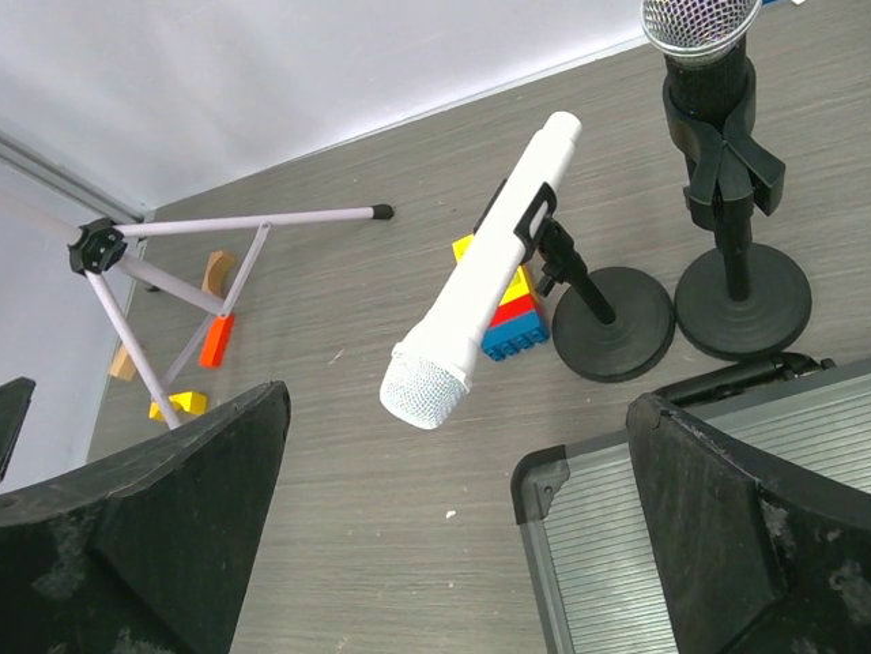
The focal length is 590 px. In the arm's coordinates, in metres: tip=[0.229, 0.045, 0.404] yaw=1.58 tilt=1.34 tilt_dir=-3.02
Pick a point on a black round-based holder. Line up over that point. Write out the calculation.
Black round-based holder: pixel (745, 289)
Spot straight below the gripper: (679, 534)
Offset right in the picture ≈ 0.084 m
Offset up in the picture ≈ 0.185 m
Picture right, in the arm's axes = (cos(yaw), sin(yaw)) = (cos(1.58), sin(1.58)) = (-0.009, 1.000)
Picture up, in the arm's axes = (-sin(yaw), cos(yaw)) = (-1.000, -0.009)
Move = offset right × picture right + offset up × picture up = 0.084 × (-0.009, 1.000) + 0.185 × (-1.000, -0.009) = (-0.186, 0.082) m
New position = tip + move = (0.229, 0.045) + (-0.186, 0.082) = (0.043, 0.127) m
Length of the move = √((-0.186)² + 0.082²) = 0.203 m
Lined up before the move (within 0.02 m)? 0.203 ≥ 0.02, so no
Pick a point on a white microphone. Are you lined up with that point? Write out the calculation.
White microphone: pixel (425, 388)
Spot straight below the gripper: (679, 534)
Offset right in the picture ≈ -0.087 m
Offset up in the picture ≈ 0.057 m
Picture right, in the arm's axes = (cos(yaw), sin(yaw)) = (cos(1.58), sin(1.58)) = (-0.009, 1.000)
Picture up, in the arm's axes = (-sin(yaw), cos(yaw)) = (-1.000, -0.009)
Move = offset right × picture right + offset up × picture up = -0.087 × (-0.009, 1.000) + 0.057 × (-1.000, -0.009) = (-0.056, -0.088) m
New position = tip + move = (0.229, 0.045) + (-0.056, -0.088) = (0.173, -0.043) m
Length of the move = √((-0.056)² + (-0.088)²) = 0.104 m
Lined up (within 0.02 m)? 0.104 ≥ 0.02, so no
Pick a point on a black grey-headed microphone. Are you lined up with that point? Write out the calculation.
Black grey-headed microphone: pixel (713, 40)
Spot straight below the gripper: (679, 534)
Offset right in the picture ≈ 0.084 m
Offset up in the picture ≈ 0.178 m
Picture right, in the arm's axes = (cos(yaw), sin(yaw)) = (cos(1.58), sin(1.58)) = (-0.009, 1.000)
Picture up, in the arm's axes = (-sin(yaw), cos(yaw)) = (-1.000, -0.009)
Move = offset right × picture right + offset up × picture up = 0.084 × (-0.009, 1.000) + 0.178 × (-1.000, -0.009) = (-0.179, 0.082) m
New position = tip + move = (0.229, 0.045) + (-0.179, 0.082) = (0.050, 0.127) m
Length of the move = √((-0.179)² + 0.082²) = 0.197 m
Lined up (within 0.02 m)? 0.197 ≥ 0.02, so no
